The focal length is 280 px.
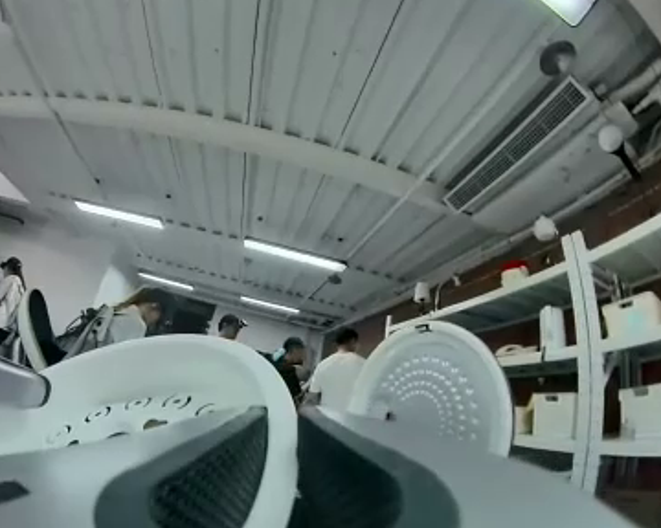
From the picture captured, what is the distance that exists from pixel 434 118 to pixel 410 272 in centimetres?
247.7

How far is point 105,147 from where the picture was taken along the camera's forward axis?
216.3cm

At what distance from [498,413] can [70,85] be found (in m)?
3.064

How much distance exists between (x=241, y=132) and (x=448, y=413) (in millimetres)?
2157

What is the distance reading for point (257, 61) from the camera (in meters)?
1.486

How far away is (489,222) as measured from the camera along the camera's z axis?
2.161 m

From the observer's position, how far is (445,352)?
0.343m

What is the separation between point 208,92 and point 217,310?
14.257ft

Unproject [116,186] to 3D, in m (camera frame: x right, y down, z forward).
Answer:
(-2.623, -1.014, 2.771)

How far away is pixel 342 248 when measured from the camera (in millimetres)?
3628

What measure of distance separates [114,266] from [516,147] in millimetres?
5728

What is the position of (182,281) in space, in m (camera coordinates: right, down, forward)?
(-2.777, 0.325, 4.753)

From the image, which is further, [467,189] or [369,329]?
[369,329]

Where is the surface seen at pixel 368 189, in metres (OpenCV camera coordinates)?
(0.353, -0.680, 2.533)

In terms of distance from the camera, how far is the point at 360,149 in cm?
211.0

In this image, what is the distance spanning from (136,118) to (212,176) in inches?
37.09

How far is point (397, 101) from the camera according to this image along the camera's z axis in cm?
169.2

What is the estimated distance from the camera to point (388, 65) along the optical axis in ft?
4.826

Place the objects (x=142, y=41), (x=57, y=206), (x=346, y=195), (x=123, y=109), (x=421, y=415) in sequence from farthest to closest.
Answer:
(x=57, y=206), (x=346, y=195), (x=123, y=109), (x=142, y=41), (x=421, y=415)

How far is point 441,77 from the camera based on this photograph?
4.882 feet

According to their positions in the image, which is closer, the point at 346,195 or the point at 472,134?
the point at 472,134

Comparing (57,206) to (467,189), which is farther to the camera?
(57,206)

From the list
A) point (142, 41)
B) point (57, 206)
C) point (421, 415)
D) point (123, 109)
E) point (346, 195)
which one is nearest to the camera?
point (421, 415)
